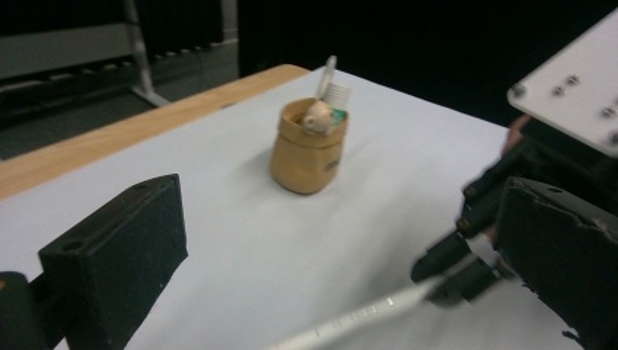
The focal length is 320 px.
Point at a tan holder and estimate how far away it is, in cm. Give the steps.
Pixel: (305, 158)
Endpoints: (277, 139), (339, 153)
Size in pixels = √((339 - 277)² + (153 - 139)²) = 64 px
Actual size ≈ 6.7 cm
Distance = focal length × actual size / size in pixels = 320 × 6.7 / 64 = 33.5 cm
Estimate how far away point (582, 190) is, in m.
0.17
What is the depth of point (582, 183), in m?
0.17
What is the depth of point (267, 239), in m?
0.29
